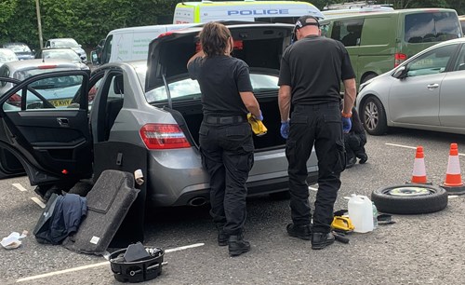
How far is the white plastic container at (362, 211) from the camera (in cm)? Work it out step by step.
Endpoints: (358, 194), (361, 233)
True size ~ 32.8 cm
Size in the image = sqrt((361 - 358)**2 + (233 - 194)**2) = 39 px
Focal length ~ 610 px
Depth = focal length * true size / size in the image = 610 * 32.8 / 39 = 513.0 cm
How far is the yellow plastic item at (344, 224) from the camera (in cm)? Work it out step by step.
Endpoints: (331, 226), (353, 226)
True size ~ 19.2 cm
Size in the image = 353 - 331 = 22 px
Depth = focal length * true size / size in the image = 610 * 19.2 / 22 = 532.4 cm
